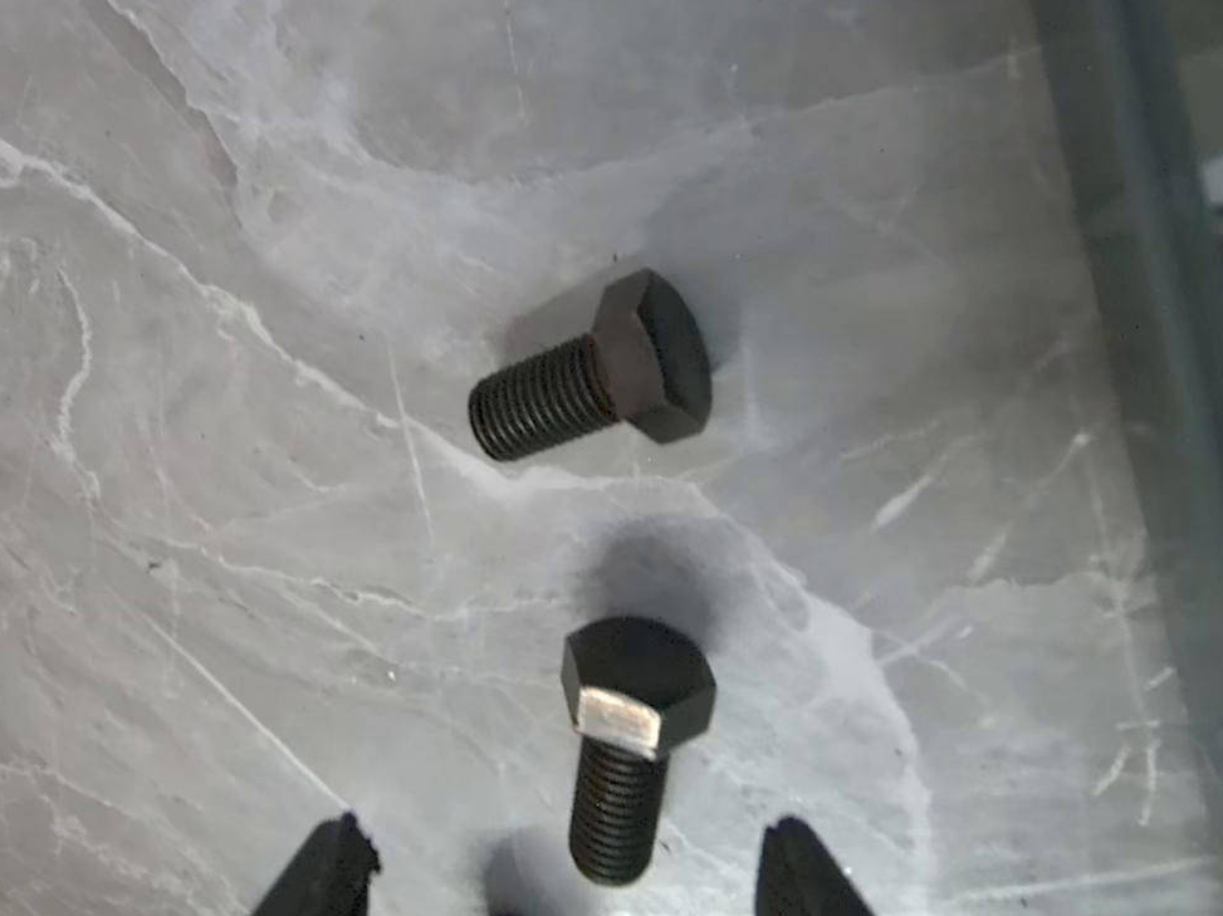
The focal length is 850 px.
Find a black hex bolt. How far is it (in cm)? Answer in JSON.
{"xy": [632, 370], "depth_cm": 13.2}
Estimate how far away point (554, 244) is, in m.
0.159
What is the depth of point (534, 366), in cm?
14.7
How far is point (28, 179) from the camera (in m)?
0.200
